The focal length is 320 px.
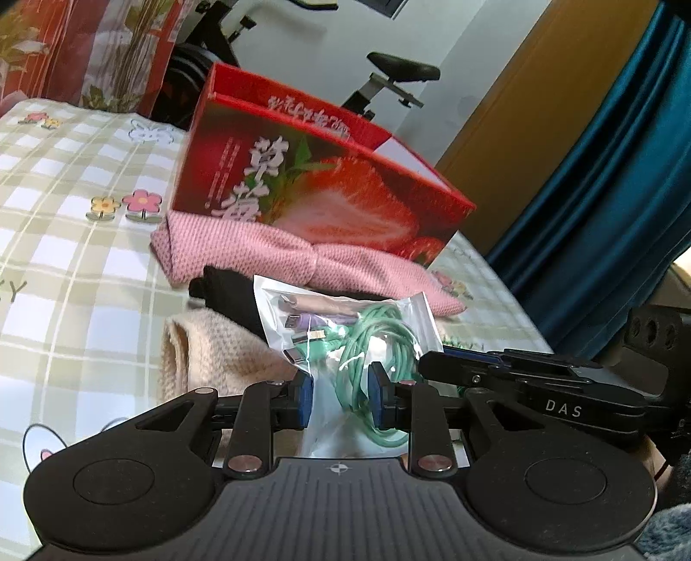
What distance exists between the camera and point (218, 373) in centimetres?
15.8

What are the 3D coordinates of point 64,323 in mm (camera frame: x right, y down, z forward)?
(-178, 20, 150)

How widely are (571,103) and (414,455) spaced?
103.2cm

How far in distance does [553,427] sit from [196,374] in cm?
14.5

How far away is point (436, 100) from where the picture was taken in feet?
3.490

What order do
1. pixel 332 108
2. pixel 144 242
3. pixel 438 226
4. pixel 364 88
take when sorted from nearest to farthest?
pixel 144 242 → pixel 438 226 → pixel 332 108 → pixel 364 88

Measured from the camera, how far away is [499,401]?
0.087 metres

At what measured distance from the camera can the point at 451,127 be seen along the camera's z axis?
0.943 metres

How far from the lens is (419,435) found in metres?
0.071

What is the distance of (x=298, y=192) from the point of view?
0.873ft

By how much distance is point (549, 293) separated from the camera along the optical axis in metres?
0.767

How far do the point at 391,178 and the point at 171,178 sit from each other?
0.245m

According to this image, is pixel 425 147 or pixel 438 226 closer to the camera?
pixel 438 226

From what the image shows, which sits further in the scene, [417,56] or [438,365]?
[417,56]

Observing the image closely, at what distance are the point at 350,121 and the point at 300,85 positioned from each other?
0.920 meters

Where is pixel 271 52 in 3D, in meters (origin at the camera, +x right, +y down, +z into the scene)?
(-0.282, -0.974, 1.024)

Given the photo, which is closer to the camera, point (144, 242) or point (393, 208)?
point (144, 242)

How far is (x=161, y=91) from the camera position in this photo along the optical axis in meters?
0.824

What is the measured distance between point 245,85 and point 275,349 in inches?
15.15

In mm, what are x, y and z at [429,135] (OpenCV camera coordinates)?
(325, -568, 1046)

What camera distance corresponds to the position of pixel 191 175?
221mm

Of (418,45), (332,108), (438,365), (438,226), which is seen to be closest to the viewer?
(438,365)

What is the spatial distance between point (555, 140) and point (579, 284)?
42.2 centimetres
